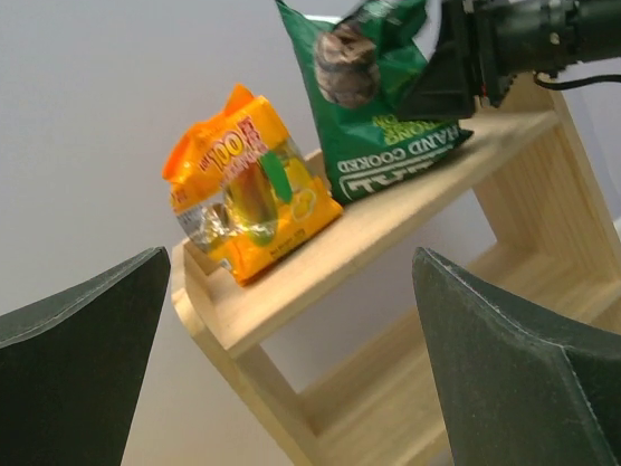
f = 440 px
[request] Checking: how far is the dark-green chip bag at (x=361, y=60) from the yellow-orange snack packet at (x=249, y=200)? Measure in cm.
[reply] 16.8 centimetres or so.
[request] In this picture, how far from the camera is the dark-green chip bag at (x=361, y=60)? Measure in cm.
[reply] The depth is 39.4 centimetres.
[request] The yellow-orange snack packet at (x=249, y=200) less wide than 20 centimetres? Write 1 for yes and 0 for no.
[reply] 1
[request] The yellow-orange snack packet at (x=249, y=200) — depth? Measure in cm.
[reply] Around 43.2 centimetres.
